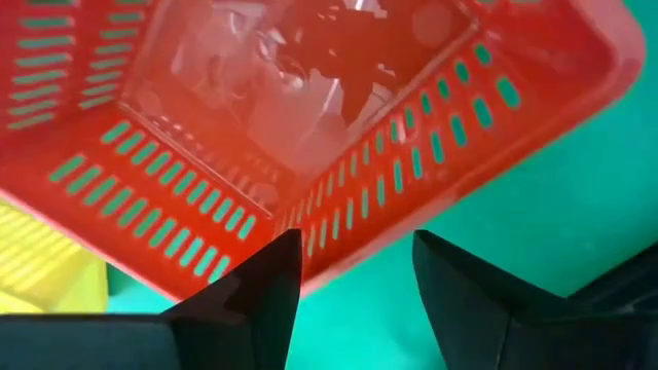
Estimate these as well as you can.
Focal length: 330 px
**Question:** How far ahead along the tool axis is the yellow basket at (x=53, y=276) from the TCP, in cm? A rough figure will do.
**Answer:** about 6 centimetres

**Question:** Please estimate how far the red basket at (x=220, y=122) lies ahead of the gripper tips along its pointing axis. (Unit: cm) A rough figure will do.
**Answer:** about 6 centimetres

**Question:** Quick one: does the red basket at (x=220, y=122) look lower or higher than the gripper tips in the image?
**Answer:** higher

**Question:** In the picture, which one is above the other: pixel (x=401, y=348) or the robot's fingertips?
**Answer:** the robot's fingertips

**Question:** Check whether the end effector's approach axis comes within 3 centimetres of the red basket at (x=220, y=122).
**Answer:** no

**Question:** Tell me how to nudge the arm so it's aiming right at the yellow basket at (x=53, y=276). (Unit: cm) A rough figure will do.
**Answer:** left: 17 centimetres, then down: 6 centimetres

